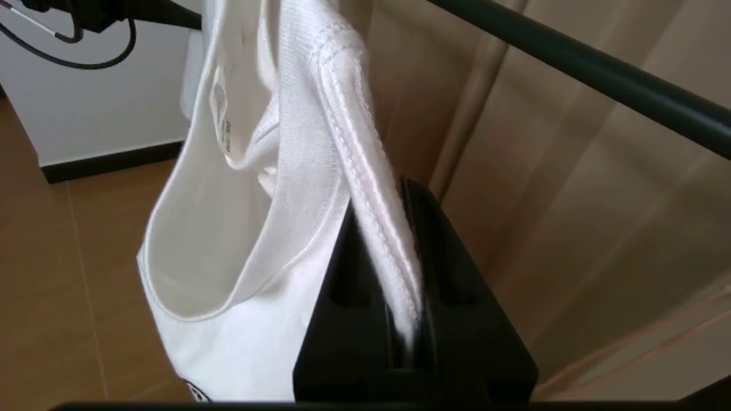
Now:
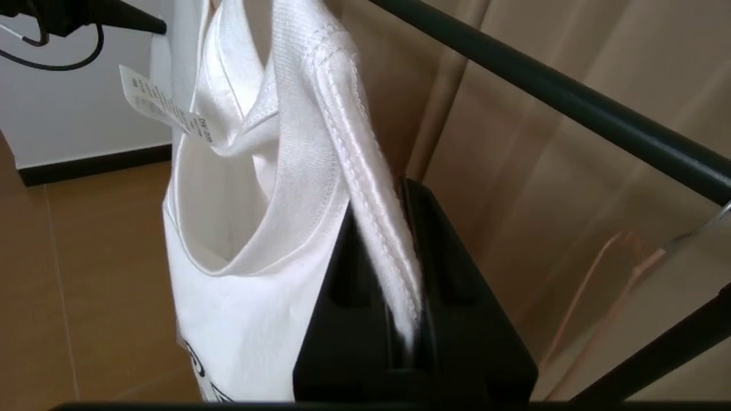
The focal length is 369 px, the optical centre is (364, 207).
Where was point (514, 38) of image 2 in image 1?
[556, 31]
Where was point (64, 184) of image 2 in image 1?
[86, 181]
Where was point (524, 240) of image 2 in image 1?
[561, 241]
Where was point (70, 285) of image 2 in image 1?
[94, 281]
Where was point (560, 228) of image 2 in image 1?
[600, 230]
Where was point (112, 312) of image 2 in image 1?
[135, 308]
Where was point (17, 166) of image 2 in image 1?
[40, 163]
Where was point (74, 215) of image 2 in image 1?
[97, 211]
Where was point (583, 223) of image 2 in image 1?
[626, 224]
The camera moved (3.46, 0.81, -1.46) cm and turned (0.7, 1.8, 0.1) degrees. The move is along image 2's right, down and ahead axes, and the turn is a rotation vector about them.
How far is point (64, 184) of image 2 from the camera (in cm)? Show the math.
Same point in image 1: (86, 181)
Lens distortion: too large to triangulate
Depth ~ 174.6 cm
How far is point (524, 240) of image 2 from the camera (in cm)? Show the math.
Same point in image 1: (561, 241)
Lens distortion: small
Corrected for the turn = (561, 241) rotated by (-0.7, -1.8, -0.1) degrees = (547, 245)
Shift in x = 547 - 524 = 23 px
Pixels from centre = 547 - 364 = 183 px
Depth = (focal length * move right - pixels from centre * move ahead) / shift = (369 * 3.46 - 183 * (-1.46)) / 23 = (1276.74 - (-267.18)) / 23 = 1543.92 / 23 = 67.1 cm
